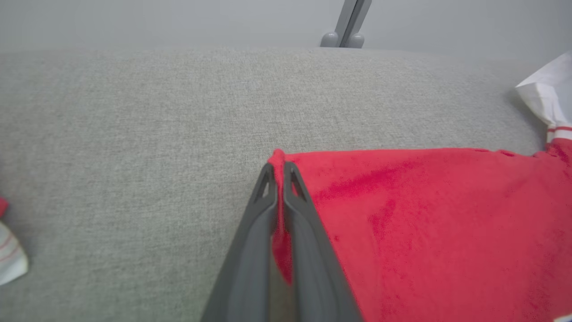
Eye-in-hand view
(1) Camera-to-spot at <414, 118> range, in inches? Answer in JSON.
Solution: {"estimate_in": 7.1}
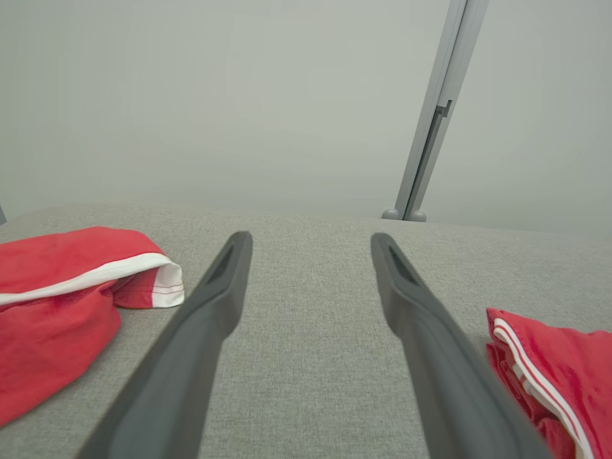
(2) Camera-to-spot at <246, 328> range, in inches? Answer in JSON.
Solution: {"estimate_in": 9.9}
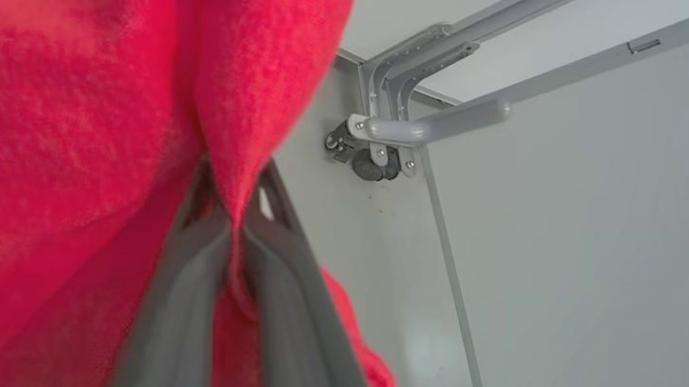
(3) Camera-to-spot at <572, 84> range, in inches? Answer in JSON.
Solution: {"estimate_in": 36.5}
